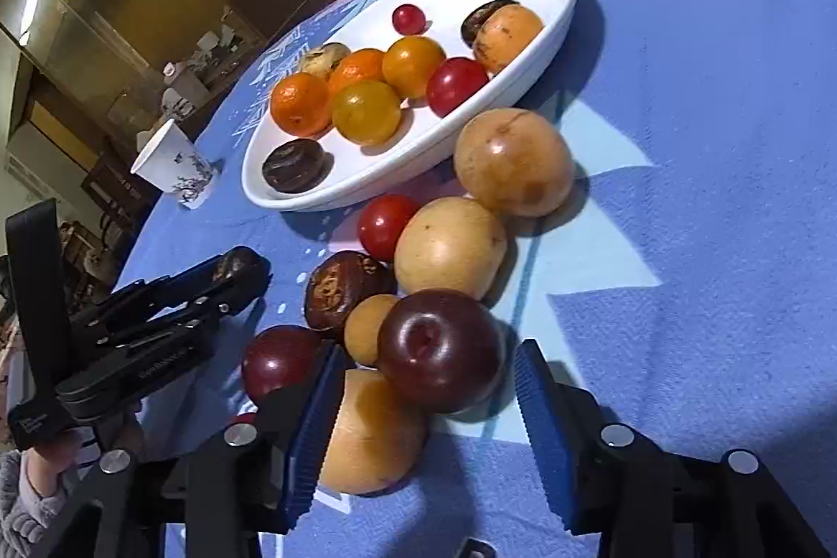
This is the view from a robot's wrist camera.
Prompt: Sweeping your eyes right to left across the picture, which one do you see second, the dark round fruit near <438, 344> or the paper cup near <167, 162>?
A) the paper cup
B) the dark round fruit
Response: A

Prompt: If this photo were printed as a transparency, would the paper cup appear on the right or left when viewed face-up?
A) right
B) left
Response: B

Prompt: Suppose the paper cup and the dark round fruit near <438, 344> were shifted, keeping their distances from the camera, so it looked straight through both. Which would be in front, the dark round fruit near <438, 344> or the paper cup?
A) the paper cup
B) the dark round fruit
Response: B

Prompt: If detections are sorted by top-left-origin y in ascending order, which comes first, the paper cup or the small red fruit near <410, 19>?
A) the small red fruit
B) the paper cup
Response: A

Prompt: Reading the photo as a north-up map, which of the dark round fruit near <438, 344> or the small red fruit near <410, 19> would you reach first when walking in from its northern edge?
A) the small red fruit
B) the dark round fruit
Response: A

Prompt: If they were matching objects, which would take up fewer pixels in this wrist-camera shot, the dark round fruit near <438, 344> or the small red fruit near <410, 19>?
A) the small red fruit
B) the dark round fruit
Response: A

